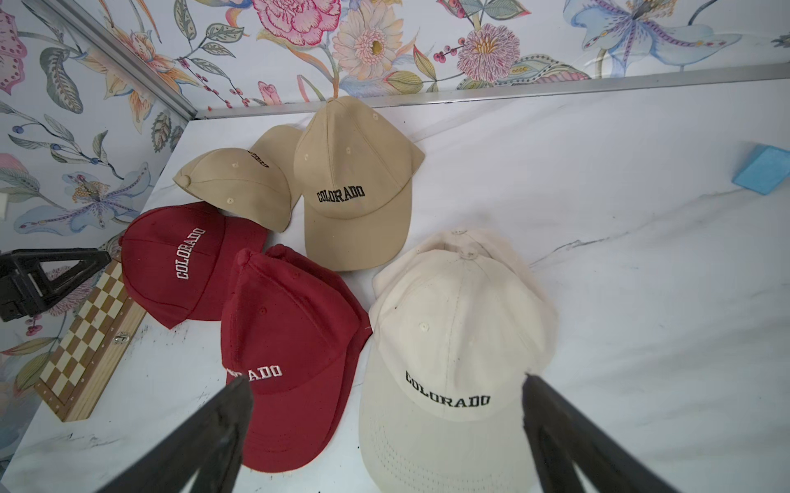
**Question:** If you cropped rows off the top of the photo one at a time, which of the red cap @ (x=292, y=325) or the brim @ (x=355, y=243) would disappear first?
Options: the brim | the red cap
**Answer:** the brim

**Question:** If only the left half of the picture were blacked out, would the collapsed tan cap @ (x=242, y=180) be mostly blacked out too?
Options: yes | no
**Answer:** yes

